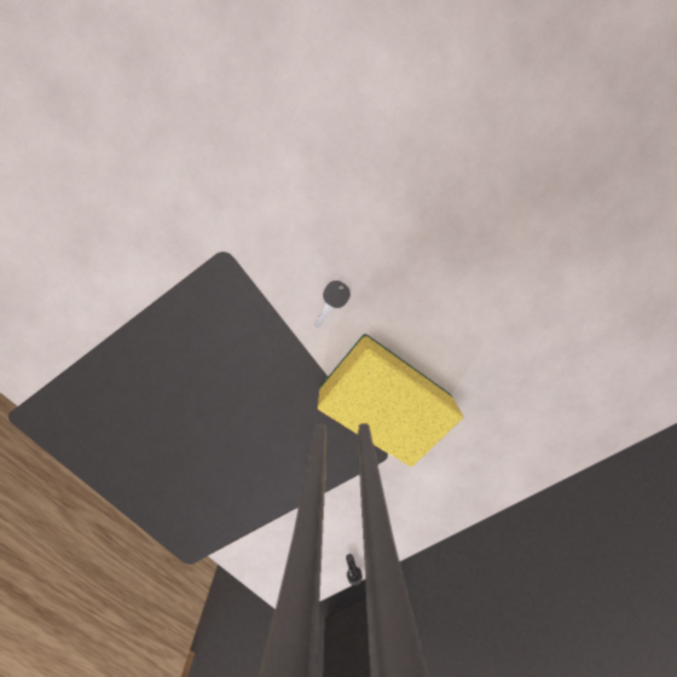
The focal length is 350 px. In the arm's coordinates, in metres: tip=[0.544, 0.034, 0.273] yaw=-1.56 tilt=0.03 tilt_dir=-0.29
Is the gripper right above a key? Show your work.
Key: pixel (333, 299)
Where the gripper would land: (339, 307)
Offset right in the picture ≈ -0.006 m
Offset up in the picture ≈ 0.008 m
Picture right, in the arm's axes = (cos(yaw), sin(yaw)) = (cos(-1.56), sin(-1.56)) = (0.011, -1.000)
Picture up, in the arm's axes = (-sin(yaw), cos(yaw)) = (1.000, 0.011)
Move = offset right × picture right + offset up × picture up = -0.006 × (0.011, -1.000) + 0.008 × (1.000, 0.011) = (0.008, 0.006) m
Target = tip + move = (0.544, 0.034) + (0.008, 0.006) = (0.552, 0.040) m
Distance to move = √(0.008² + 0.006²) = 0.010 m
Lined up (within 0.02 m)? 0.010 < 0.02, so yes
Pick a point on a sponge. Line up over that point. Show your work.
Sponge: pixel (388, 401)
Where the gripper would land: (339, 307)
Offset right in the picture ≈ 0.041 m
Offset up in the picture ≈ -0.072 m
Picture right, in the arm's axes = (cos(yaw), sin(yaw)) = (cos(-1.56), sin(-1.56)) = (0.011, -1.000)
Picture up, in the arm's axes = (-sin(yaw), cos(yaw)) = (1.000, 0.011)
Move = offset right × picture right + offset up × picture up = 0.041 × (0.011, -1.000) + (-0.072) × (1.000, 0.011) = (-0.072, -0.042) m
Target = tip + move = (0.544, 0.034) + (-0.072, -0.042) = (0.472, -0.008) m
Distance to move = √((-0.072)² + (-0.042)²) = 0.083 m
Lined up before the move (within 0.02 m)? 0.083 ≥ 0.02, so no
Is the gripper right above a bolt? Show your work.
Bolt: pixel (353, 571)
Where the gripper would land: (339, 307)
Offset right in the picture ≈ 0.014 m
Offset up in the picture ≈ -0.318 m
Picture right, in the arm's axes = (cos(yaw), sin(yaw)) = (cos(-1.56), sin(-1.56)) = (0.011, -1.000)
Picture up, in the arm's axes = (-sin(yaw), cos(yaw)) = (1.000, 0.011)
Move = offset right × picture right + offset up × picture up = 0.014 × (0.011, -1.000) + (-0.318) × (1.000, 0.011) = (-0.318, -0.017) m
Target = tip + move = (0.544, 0.034) + (-0.318, -0.017) = (0.226, 0.017) m
Distance to move = √((-0.318)² + (-0.017)²) = 0.318 m
Lined up (within 0.02 m)? 0.318 ≥ 0.02, so no
